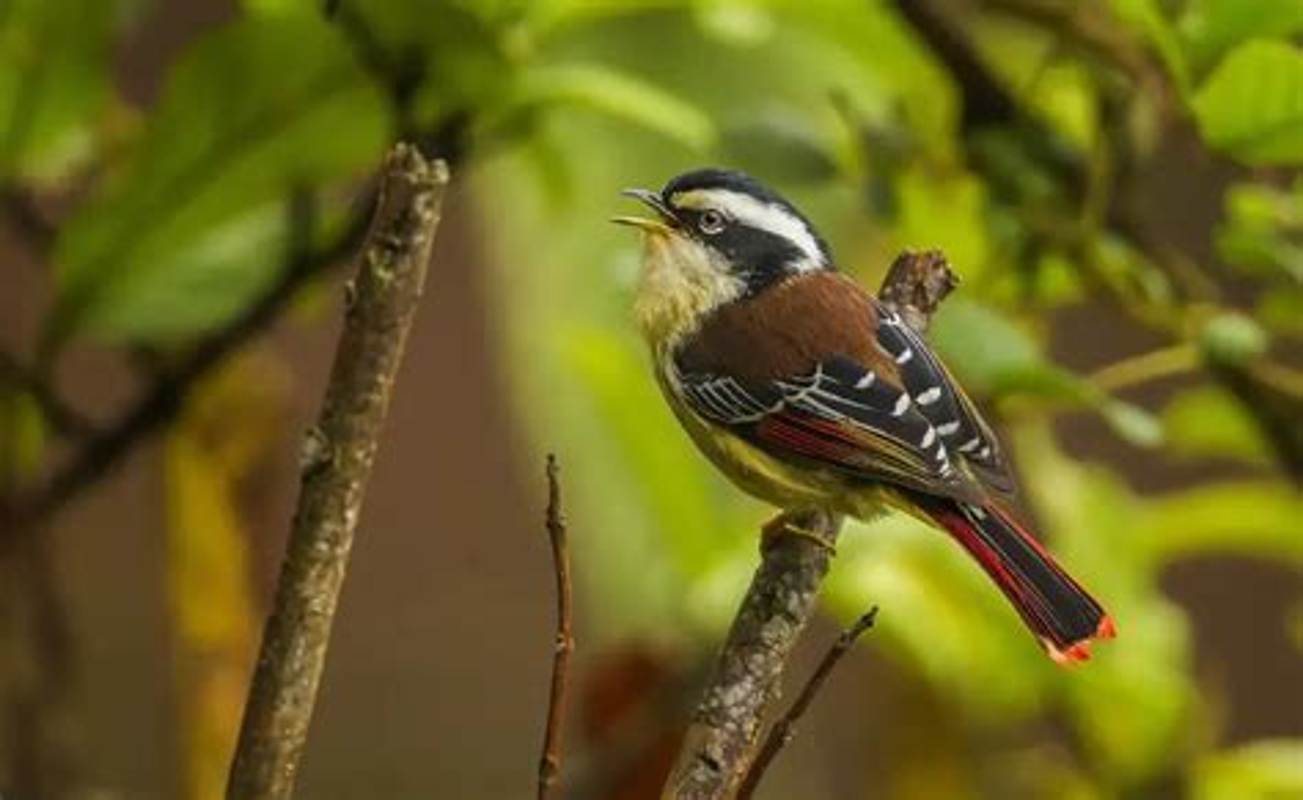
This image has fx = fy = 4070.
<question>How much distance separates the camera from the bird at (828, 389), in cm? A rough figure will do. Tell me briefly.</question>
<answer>From the lens, the bird at (828, 389) is about 72cm away.</answer>
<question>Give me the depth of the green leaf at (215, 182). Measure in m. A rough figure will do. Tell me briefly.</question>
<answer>The depth of the green leaf at (215, 182) is 1.03m.</answer>
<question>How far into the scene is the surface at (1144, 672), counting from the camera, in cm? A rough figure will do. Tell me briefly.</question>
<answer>Relative to the camera, the surface at (1144, 672) sits at a depth of 115cm.</answer>
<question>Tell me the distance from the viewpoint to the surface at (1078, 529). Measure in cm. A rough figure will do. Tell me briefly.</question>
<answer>The surface at (1078, 529) lies at roughly 117cm from the camera.</answer>
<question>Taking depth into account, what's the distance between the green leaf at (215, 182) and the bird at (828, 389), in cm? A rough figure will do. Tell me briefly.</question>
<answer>The distance separating the green leaf at (215, 182) and the bird at (828, 389) is roughly 35cm.</answer>
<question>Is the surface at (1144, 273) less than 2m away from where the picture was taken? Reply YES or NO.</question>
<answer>YES</answer>
